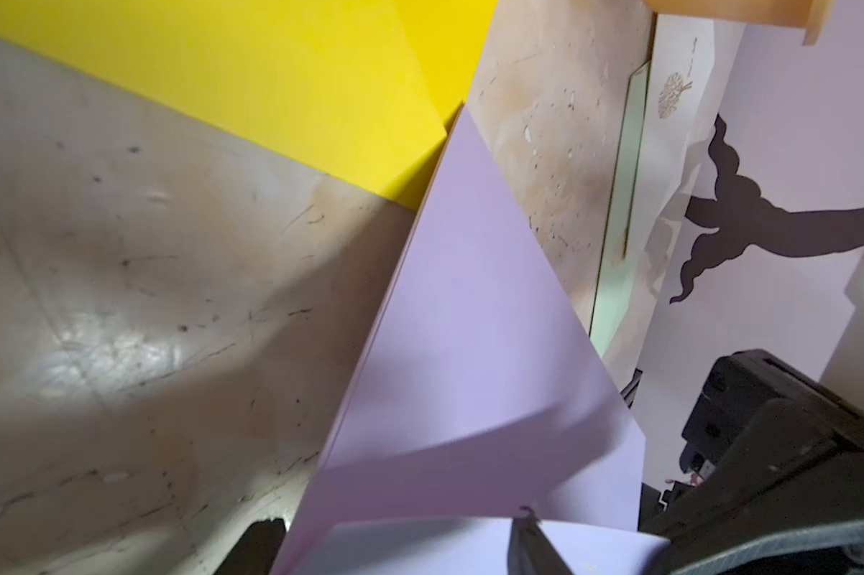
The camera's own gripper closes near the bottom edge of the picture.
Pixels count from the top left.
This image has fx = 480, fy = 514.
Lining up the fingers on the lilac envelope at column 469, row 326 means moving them 2.2 cm to the right and 1.9 cm up.
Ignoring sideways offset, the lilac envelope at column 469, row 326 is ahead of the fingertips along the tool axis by 4.7 cm.
